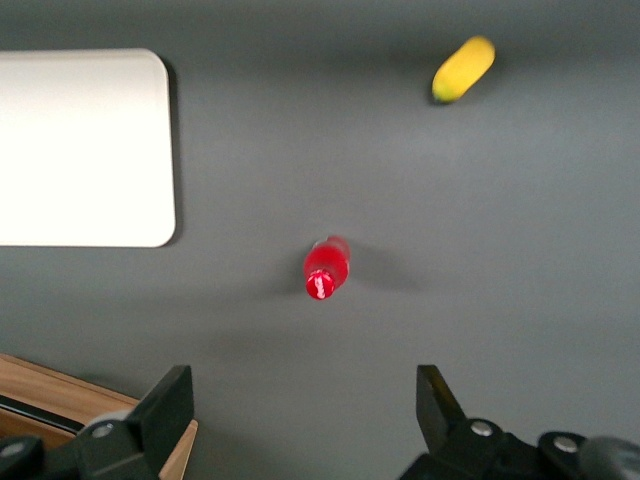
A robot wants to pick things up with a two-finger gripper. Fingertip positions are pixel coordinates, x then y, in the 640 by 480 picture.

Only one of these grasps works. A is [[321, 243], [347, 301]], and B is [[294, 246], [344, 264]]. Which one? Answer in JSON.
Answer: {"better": "A", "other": "slips"}

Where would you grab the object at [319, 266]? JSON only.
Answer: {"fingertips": [[297, 266], [349, 278]]}

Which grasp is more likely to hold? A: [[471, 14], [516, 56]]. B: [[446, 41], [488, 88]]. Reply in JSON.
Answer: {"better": "B", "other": "misses"}

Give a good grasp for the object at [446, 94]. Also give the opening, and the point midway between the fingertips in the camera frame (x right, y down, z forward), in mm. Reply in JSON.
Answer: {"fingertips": [[442, 54], [476, 90]], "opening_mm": 63, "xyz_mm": [171, -213, 485]}

